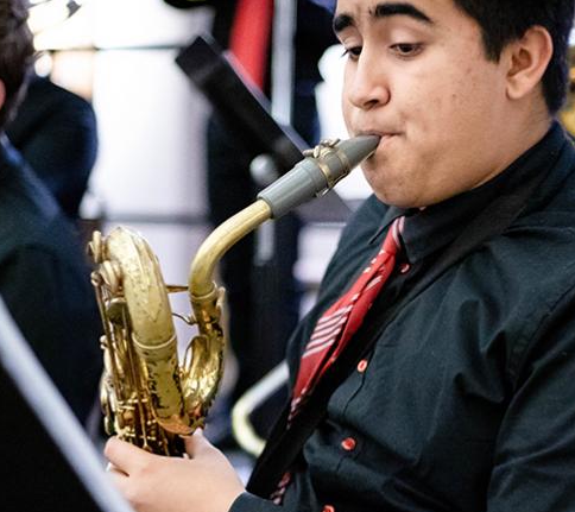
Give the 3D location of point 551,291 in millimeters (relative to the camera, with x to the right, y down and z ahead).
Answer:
(287, 39, 1371)

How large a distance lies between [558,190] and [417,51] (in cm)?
24

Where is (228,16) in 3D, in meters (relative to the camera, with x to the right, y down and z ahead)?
(-0.19, -0.77, 4.06)

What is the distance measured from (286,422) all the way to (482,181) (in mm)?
418

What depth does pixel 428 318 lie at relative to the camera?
1.51 m

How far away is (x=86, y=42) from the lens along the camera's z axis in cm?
439

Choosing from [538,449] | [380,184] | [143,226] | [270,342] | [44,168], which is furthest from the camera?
[143,226]

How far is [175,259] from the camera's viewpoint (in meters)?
6.60

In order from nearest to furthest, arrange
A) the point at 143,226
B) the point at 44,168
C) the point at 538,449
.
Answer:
the point at 538,449
the point at 44,168
the point at 143,226

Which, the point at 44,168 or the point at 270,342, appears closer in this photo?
the point at 44,168

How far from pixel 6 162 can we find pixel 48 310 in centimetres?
34

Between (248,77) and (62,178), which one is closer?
(62,178)

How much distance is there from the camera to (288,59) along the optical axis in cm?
371

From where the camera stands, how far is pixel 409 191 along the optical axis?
5.08 ft

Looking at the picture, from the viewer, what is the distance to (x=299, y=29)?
4034 mm

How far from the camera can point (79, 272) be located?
2.21 meters

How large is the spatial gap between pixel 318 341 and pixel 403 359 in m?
0.23

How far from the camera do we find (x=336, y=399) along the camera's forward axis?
156 cm

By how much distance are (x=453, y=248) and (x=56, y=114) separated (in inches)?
70.6

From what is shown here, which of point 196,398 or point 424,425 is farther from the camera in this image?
point 196,398

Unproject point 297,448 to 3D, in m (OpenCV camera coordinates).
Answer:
(0.01, 0.25, 1.64)

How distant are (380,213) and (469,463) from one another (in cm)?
59

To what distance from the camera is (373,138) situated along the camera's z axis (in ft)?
5.04
